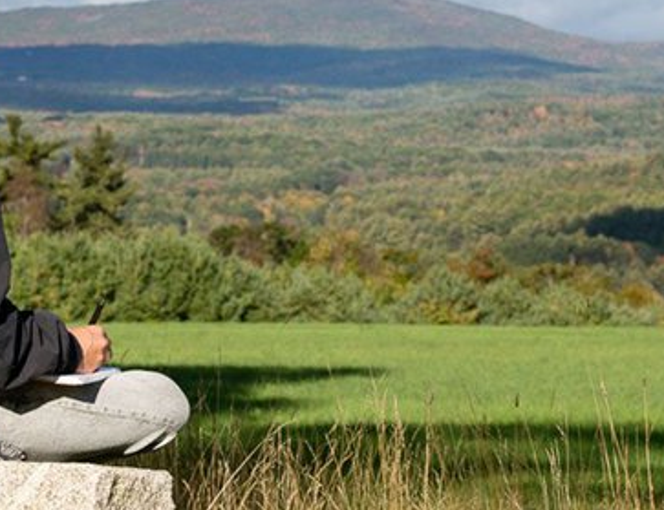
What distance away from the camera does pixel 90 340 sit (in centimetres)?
520

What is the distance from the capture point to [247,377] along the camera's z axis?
19.3 m

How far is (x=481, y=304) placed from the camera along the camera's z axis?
41.5 m

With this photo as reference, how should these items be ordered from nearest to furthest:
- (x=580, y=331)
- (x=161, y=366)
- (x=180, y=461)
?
(x=180, y=461) < (x=161, y=366) < (x=580, y=331)

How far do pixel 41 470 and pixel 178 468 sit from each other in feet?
9.50

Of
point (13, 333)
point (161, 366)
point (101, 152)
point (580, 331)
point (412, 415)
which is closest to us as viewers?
point (13, 333)

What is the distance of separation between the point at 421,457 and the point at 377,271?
42.3 meters

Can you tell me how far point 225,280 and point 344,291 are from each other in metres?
3.56

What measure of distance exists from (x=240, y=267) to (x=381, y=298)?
6495mm

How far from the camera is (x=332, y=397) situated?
55.8 feet

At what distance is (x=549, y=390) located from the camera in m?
19.4

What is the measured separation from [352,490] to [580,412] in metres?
8.65

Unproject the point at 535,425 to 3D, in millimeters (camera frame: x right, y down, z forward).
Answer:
(1649, 1381, 15439)

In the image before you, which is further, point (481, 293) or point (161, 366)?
point (481, 293)

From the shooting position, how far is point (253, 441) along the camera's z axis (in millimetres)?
10883

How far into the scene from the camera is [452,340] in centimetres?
2849

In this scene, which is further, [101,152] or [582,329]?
[101,152]

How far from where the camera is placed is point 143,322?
33.5m

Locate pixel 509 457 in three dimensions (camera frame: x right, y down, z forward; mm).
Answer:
(1168, 1336, 12521)

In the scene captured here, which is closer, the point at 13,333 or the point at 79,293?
the point at 13,333

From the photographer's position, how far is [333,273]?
43.1 meters

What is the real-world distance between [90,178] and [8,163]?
358 centimetres

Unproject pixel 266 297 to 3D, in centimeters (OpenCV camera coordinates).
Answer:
(-132, 84, 3778)
